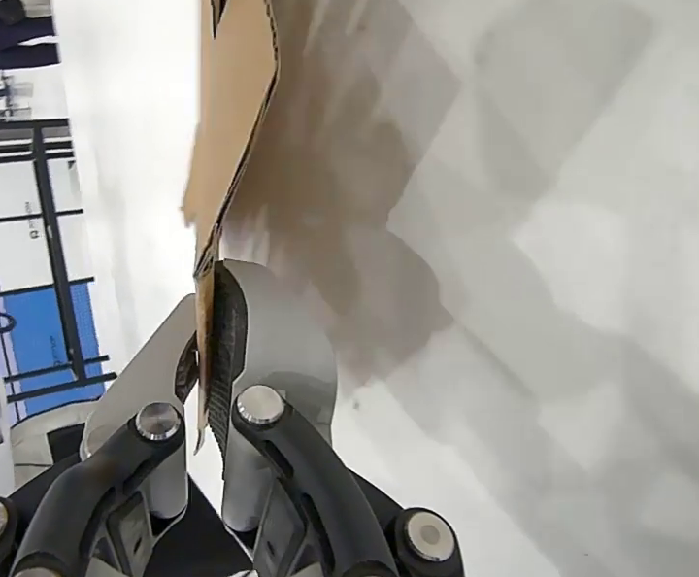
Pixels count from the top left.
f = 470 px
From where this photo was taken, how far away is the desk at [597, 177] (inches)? 3.5
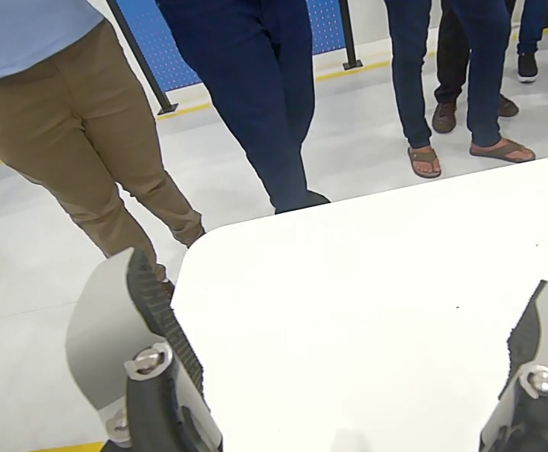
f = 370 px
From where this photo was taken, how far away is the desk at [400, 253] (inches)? 14.4
